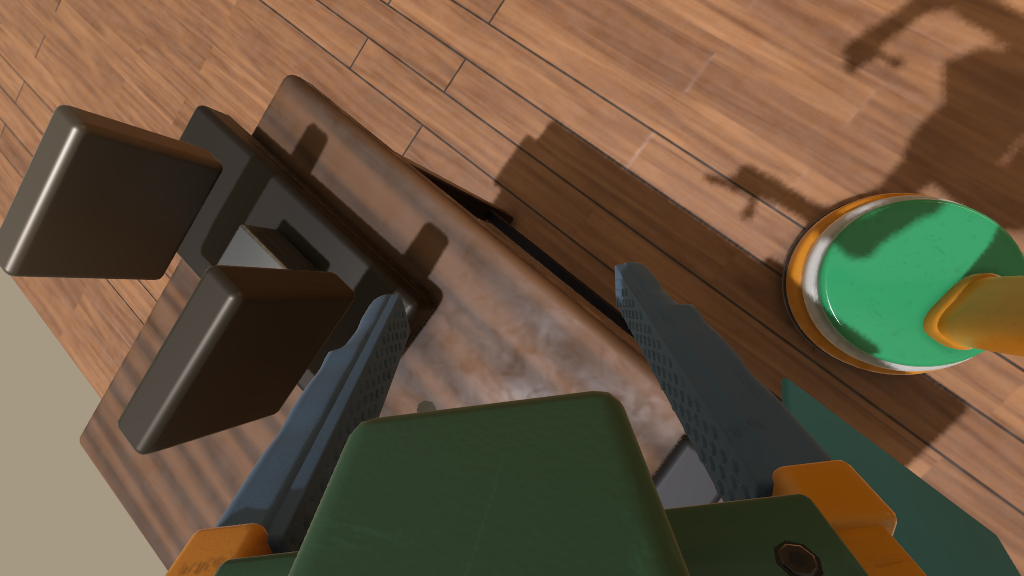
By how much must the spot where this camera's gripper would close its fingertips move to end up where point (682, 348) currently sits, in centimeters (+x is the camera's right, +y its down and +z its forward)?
(4.3, 1.1, -5.9)

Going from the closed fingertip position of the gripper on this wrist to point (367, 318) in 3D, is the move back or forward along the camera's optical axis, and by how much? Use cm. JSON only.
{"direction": "back", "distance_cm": 2.0}

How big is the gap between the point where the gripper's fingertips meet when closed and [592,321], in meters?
0.306

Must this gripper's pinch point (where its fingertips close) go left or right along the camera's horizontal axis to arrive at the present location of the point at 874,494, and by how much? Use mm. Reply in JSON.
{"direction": "right", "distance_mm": 55}

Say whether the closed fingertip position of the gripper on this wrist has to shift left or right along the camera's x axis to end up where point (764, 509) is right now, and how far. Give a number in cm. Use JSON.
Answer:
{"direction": "right", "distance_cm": 3.4}

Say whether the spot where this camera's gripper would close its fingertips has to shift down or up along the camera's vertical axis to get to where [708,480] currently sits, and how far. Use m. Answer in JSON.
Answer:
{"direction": "down", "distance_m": 0.172}

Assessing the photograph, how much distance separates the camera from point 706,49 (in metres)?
1.232

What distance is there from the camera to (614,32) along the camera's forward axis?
51.68 inches

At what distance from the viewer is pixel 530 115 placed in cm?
139.2

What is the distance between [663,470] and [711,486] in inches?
1.66

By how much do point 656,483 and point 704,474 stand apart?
4.4 cm

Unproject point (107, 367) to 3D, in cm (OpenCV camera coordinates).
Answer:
(-185.6, 36.5, 201.8)

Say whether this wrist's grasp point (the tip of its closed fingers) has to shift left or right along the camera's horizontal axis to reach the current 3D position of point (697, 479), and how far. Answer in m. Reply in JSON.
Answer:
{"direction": "right", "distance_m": 0.171}

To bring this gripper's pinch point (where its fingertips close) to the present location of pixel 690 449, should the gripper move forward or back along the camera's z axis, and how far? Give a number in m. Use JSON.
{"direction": "forward", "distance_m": 0.238}

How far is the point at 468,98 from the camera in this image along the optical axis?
4.792 feet

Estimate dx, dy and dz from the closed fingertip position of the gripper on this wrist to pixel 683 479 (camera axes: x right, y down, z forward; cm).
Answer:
(16.0, 17.4, 23.9)

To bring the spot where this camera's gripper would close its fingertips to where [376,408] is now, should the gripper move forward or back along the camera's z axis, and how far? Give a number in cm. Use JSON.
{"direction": "back", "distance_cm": 4.4}

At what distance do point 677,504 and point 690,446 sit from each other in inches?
2.20

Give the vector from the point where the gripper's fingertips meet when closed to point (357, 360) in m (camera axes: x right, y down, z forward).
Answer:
(-0.043, 0.017, -0.043)

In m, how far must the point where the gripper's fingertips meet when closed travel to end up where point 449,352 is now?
0.353
